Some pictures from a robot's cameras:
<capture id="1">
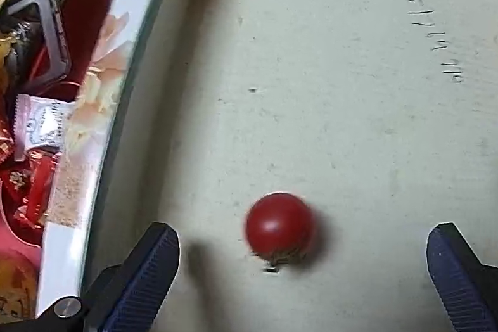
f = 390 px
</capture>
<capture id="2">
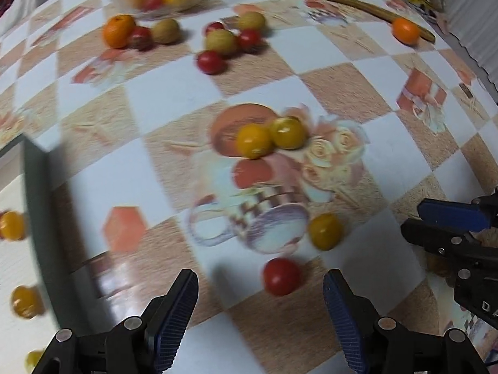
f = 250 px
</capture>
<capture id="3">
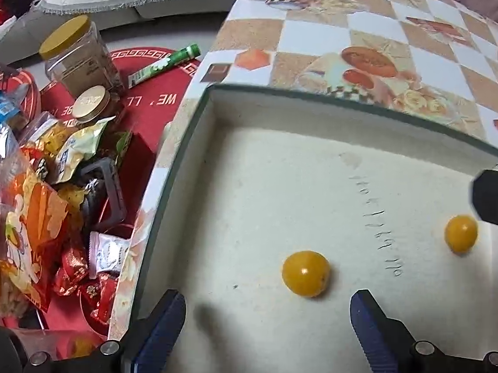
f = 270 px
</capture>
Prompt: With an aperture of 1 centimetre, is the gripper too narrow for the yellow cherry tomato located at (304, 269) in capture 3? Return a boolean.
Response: True

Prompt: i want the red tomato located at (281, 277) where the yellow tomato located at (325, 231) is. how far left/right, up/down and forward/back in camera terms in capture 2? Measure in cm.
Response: Right 2.5 centimetres, up 2.4 centimetres and forward 0.6 centimetres.

